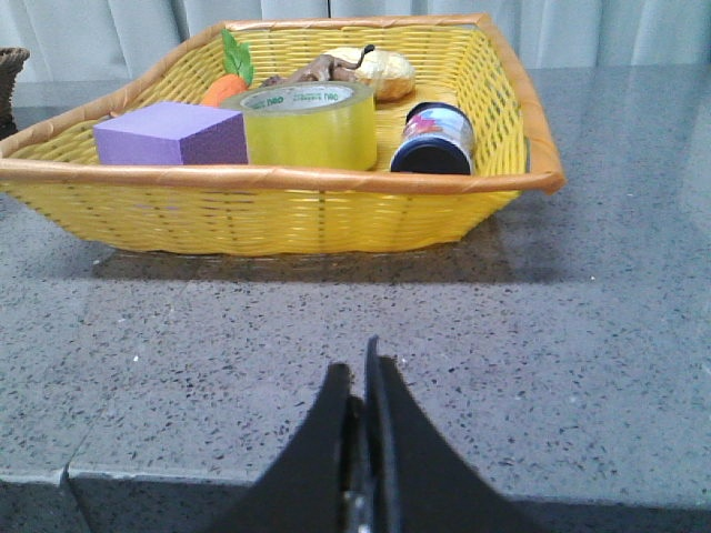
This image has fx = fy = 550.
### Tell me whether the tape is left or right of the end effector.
left

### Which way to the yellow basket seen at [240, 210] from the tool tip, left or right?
left

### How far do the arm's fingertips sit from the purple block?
about 22.5 cm

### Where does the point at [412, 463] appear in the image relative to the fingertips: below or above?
below

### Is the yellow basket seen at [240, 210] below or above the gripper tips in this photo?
above

